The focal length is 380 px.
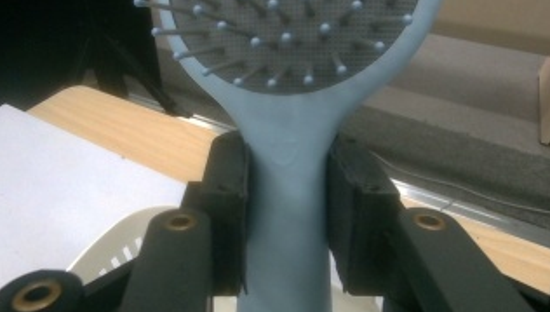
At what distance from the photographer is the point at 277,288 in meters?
0.093

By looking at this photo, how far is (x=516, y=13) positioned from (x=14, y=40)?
1564mm

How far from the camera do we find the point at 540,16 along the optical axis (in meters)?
1.255

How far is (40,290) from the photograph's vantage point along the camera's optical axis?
0.190ft

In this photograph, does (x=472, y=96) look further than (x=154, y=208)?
Yes

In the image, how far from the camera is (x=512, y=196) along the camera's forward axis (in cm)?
138.6

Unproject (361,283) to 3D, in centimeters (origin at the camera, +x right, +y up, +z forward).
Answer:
(1.8, -2.7, 8.2)

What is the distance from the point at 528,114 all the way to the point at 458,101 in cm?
26.1

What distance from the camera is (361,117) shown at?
5.317ft

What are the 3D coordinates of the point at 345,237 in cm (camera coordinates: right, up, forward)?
(1.5, -1.7, 8.2)

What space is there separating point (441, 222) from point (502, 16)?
60.06 inches

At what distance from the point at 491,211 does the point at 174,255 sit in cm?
156.9

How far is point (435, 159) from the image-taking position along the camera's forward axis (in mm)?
1485

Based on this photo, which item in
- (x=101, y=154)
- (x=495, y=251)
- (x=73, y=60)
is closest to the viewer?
(x=495, y=251)

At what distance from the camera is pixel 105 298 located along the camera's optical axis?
65mm

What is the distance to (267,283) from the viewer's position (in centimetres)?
9.3

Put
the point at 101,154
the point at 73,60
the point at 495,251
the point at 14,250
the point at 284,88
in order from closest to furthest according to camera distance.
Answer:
the point at 284,88
the point at 14,250
the point at 495,251
the point at 101,154
the point at 73,60

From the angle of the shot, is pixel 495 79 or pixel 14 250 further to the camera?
pixel 495 79

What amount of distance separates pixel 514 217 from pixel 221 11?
1555 millimetres

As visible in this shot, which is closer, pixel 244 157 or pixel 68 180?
pixel 244 157

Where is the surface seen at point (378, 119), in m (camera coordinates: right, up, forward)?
(0.423, 0.152, 1.579)

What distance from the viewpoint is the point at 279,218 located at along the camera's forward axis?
0.092m
